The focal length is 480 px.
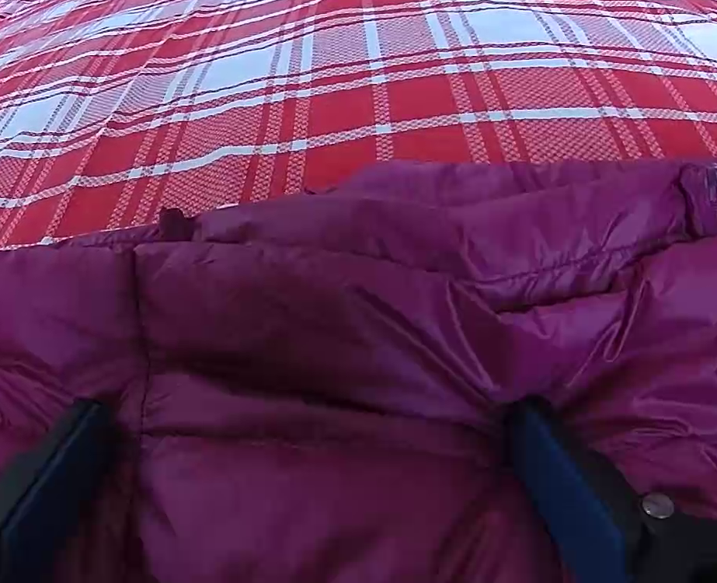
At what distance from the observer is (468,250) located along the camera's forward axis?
0.431 ft

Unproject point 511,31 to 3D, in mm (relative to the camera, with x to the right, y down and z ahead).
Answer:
(95, -151, 243)

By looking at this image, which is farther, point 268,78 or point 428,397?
point 268,78

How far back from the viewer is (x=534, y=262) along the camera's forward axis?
129 millimetres

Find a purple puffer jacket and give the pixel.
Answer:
[690, 319]

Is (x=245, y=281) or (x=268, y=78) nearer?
(x=245, y=281)

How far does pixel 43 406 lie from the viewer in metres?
0.119

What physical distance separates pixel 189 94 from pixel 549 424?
0.787 feet

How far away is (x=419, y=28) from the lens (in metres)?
0.253

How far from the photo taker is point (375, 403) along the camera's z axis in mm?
116

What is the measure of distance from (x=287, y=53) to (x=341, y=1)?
0.087 meters

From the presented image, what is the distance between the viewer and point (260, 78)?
0.779 feet

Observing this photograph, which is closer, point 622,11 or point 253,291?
point 253,291

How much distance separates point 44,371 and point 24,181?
15.6 cm

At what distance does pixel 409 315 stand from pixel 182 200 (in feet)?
0.384

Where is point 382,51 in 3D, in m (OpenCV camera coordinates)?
(0.016, -0.131, 0.239)

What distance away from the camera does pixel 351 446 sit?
11.2cm

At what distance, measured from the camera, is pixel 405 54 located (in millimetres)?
234
